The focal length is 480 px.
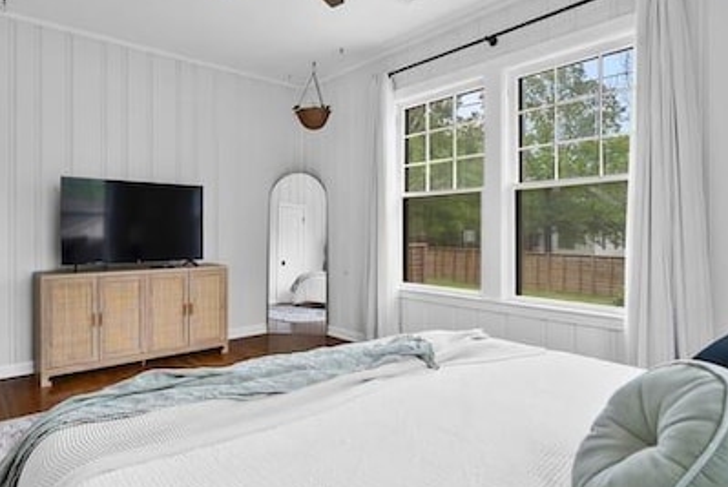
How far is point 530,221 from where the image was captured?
3744 mm

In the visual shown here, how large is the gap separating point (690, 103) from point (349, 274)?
306 centimetres

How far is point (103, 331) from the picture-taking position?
354cm

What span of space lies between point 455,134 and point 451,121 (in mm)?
126

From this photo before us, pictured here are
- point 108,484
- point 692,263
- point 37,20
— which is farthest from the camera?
point 37,20

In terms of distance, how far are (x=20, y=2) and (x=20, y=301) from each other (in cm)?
229

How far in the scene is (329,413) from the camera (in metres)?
1.39

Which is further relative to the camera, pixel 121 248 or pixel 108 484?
pixel 121 248

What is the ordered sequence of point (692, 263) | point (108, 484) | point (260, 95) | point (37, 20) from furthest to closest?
1. point (260, 95)
2. point (37, 20)
3. point (692, 263)
4. point (108, 484)

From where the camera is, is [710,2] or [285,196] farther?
[285,196]

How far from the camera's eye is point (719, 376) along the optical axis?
0.91m

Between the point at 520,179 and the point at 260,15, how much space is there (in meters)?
2.36

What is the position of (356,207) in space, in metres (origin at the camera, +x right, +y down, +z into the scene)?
(-0.12, -0.38, 4.93)

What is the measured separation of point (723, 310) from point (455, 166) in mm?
1991

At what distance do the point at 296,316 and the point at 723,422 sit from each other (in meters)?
4.67

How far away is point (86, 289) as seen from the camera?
3447mm

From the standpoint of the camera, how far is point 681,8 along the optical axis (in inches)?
115

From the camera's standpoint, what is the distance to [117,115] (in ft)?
13.0

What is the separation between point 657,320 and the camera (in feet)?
9.64

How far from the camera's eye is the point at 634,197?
3.04 m

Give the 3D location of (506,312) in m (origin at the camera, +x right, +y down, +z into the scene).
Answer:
(1.00, 0.50, 3.73)

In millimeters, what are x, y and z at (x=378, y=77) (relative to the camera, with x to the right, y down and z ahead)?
(96, -1562, 4530)

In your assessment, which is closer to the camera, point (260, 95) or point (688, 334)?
point (688, 334)
